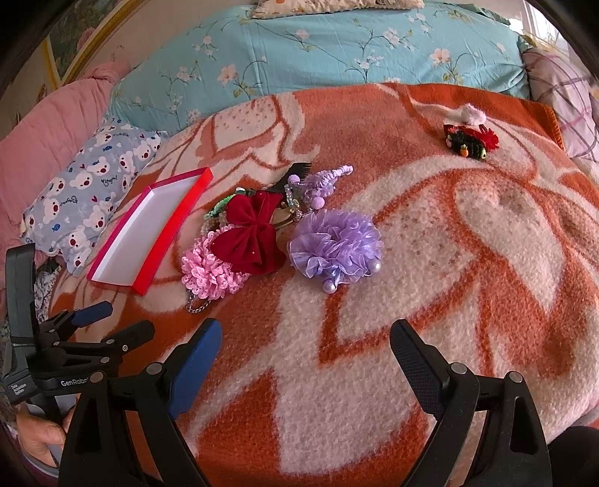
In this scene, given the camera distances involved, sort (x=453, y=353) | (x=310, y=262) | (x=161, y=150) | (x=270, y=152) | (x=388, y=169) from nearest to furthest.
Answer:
(x=453, y=353), (x=310, y=262), (x=388, y=169), (x=270, y=152), (x=161, y=150)

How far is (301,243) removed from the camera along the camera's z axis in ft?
0.673

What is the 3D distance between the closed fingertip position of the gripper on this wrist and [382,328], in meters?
0.065

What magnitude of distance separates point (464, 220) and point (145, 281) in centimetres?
41.7

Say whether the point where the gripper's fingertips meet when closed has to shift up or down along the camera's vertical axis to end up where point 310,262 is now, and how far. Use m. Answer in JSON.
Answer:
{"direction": "up", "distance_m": 0.032}

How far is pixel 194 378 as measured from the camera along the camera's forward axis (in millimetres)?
76

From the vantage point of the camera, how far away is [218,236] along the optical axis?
0.249 metres

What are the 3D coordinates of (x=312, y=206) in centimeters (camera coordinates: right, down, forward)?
(1.0, -6.3, 28.5)

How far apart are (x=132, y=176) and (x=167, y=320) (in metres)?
0.603

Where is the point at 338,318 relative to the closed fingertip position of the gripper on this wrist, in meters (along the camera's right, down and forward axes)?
(0.025, 0.011, 0.045)

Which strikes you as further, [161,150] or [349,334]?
[161,150]

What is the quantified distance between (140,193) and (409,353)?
712 millimetres

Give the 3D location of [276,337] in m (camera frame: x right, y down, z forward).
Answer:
(-0.023, 0.064, 0.177)

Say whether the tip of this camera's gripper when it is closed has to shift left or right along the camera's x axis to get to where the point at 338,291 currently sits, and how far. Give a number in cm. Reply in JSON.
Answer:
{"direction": "right", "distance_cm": 2.8}

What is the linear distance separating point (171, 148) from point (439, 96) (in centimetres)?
78.2

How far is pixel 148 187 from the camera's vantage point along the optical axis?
470mm

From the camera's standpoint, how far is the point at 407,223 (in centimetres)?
22.0

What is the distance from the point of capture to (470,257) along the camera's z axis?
0.546 feet

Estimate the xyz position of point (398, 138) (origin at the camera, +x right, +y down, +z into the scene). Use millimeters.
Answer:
(160, -203, 333)

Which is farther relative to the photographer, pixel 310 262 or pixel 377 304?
pixel 310 262

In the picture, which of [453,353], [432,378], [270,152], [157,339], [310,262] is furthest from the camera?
[270,152]

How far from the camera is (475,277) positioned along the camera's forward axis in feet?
0.505

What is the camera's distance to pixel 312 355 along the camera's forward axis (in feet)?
0.524

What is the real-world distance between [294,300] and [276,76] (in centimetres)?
58.8

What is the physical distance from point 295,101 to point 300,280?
1.563ft

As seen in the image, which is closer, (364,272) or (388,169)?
(364,272)

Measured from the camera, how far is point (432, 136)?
1.024 ft
